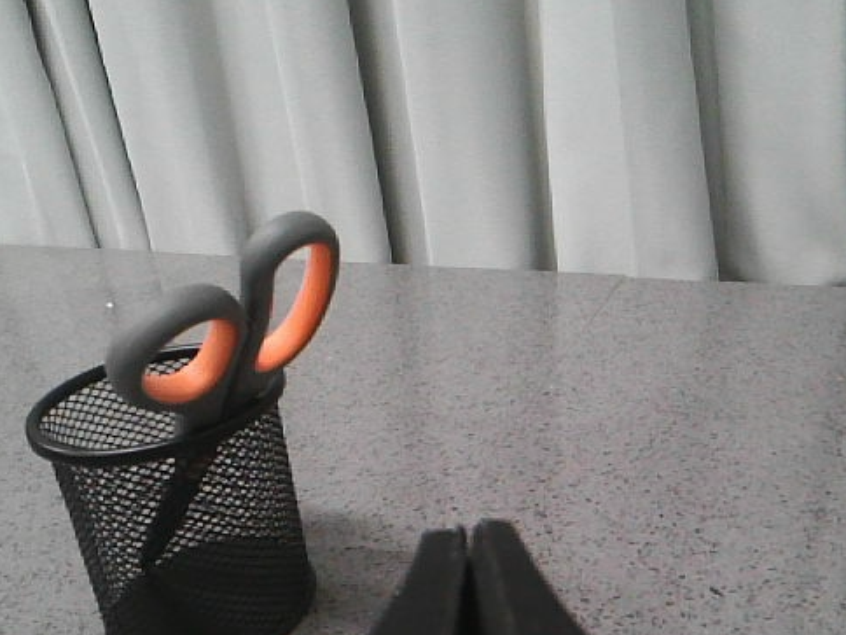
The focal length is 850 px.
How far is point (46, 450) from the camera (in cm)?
29.3
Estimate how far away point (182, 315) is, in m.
0.23
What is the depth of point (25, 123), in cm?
84.6
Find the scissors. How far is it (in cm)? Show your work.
Location: (236, 364)
Edges: (138, 406), (337, 241)
Apparent size = √((337 - 138)² + (406 - 241)²) = 259 px
Real size ≈ 7.4 cm
Depth = focal length · real size / apparent size = 850 · 7.4 / 259 = 24.3 cm
